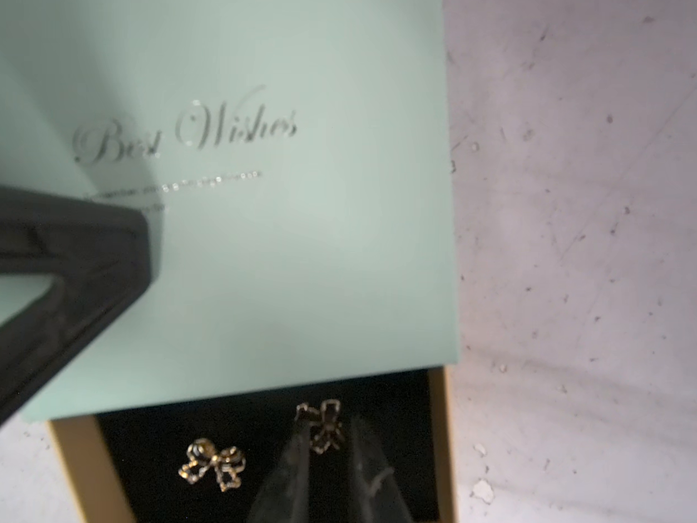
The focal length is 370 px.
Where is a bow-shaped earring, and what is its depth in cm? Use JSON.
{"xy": [205, 458], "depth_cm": 11.3}
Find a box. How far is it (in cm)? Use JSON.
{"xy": [105, 509], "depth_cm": 10.4}
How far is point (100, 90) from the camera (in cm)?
6.8
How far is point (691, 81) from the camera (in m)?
0.100
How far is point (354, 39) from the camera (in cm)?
6.8
